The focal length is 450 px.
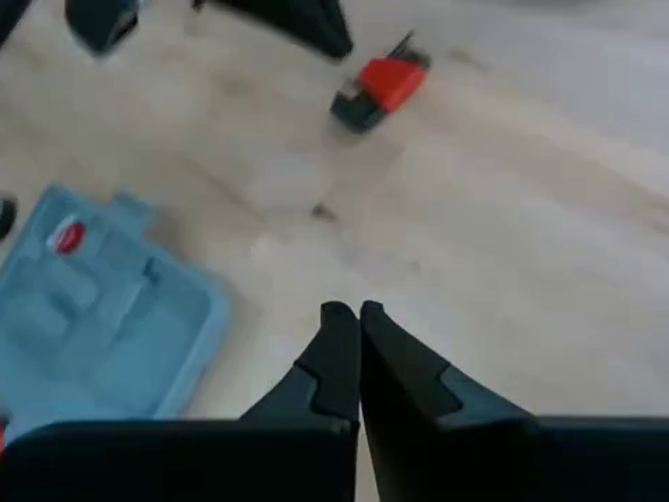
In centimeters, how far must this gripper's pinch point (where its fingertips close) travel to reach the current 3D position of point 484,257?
13.0

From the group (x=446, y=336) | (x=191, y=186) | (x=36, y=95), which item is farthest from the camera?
(x=36, y=95)

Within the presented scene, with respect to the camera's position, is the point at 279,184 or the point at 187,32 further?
the point at 187,32

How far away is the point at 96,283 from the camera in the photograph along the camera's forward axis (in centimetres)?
30.1

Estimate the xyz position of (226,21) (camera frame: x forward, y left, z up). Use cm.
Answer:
(34.6, 8.4, 17.7)

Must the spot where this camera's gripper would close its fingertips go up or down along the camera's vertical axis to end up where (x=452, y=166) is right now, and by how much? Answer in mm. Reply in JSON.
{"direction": "up", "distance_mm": 63}

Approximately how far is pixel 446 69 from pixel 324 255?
0.126 metres

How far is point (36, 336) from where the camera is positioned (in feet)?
1.030

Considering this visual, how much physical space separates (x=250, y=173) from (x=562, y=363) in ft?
0.674

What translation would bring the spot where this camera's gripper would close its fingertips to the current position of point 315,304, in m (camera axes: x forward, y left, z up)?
(0.139, 0.017, -0.010)

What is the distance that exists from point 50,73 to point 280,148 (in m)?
0.302

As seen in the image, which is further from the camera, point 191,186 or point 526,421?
point 191,186

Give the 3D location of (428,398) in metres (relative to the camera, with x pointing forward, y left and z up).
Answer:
(0.064, -0.013, -0.021)

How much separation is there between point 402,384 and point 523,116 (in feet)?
0.673

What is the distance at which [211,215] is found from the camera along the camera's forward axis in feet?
0.974

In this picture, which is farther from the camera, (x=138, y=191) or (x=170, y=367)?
(x=138, y=191)

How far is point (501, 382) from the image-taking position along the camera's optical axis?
202mm

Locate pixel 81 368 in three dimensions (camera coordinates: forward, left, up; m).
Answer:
(0.291, 0.167, -0.078)

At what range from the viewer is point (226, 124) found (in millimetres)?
314

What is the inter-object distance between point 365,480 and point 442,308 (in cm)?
8.9

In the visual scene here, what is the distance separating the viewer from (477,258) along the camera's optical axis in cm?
22.2

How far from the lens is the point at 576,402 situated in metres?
0.190

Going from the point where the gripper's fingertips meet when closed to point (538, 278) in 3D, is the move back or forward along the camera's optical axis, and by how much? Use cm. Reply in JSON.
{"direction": "forward", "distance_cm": 9.9}

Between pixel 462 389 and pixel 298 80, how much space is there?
27.2 cm

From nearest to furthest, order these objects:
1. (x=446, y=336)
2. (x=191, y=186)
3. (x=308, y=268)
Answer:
(x=446, y=336) < (x=308, y=268) < (x=191, y=186)

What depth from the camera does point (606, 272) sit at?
199mm

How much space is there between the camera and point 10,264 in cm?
33.2
